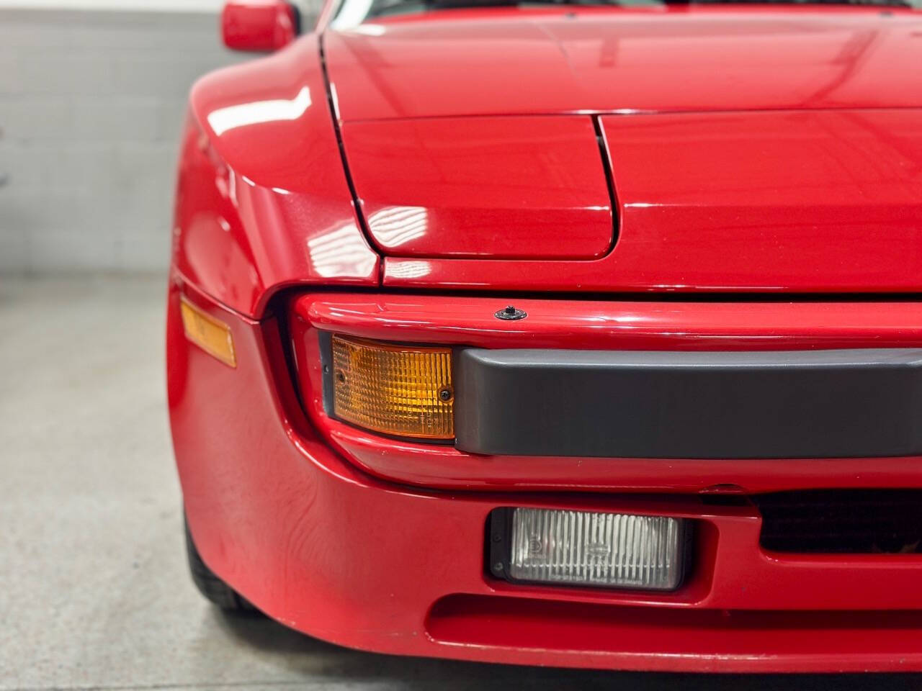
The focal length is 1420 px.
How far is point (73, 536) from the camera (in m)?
1.98
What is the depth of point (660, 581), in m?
1.32
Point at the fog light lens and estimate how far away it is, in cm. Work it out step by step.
Location: (596, 549)
Opposite edges: (510, 543), (681, 555)
Apparent size = sqrt((681 - 510)^2 + (555 - 543)^2) = 171 px
True size ≈ 16.0 cm
Distance from the camera = focal length * true size / apparent size = 1420 * 16.0 / 171 = 132.9 cm
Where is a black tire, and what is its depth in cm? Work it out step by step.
Location: (213, 581)
Opposite edges: (185, 522), (246, 612)
Apparent size = sqrt((246 - 185)^2 + (612 - 522)^2) = 109 px
True size ≈ 12.7 cm
Distance from the camera = focal length * true size / apparent size = 1420 * 12.7 / 109 = 165.4 cm
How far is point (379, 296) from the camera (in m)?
1.26
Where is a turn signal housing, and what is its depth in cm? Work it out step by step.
Location: (394, 388)
Opposite edges: (333, 366), (454, 409)
Apparent size = sqrt((454 - 333)^2 + (409 - 366)^2) = 128 px
True size ≈ 11.5 cm
Distance from the camera = focal length * true size / apparent size = 1420 * 11.5 / 128 = 127.6 cm
